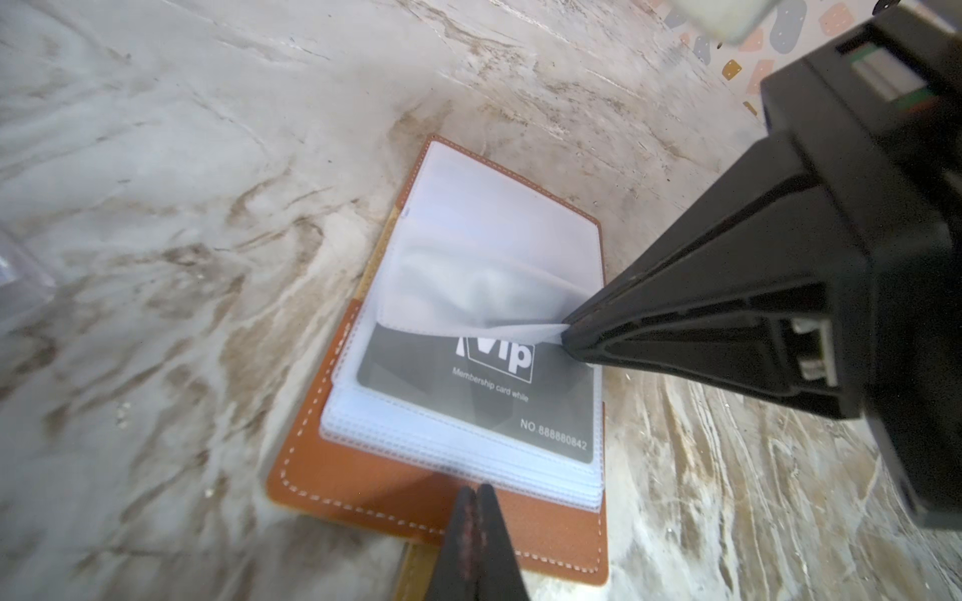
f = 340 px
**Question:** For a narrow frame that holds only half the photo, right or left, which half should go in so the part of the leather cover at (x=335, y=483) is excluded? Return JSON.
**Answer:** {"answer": "right"}

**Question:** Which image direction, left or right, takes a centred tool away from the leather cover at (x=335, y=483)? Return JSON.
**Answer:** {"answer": "right"}

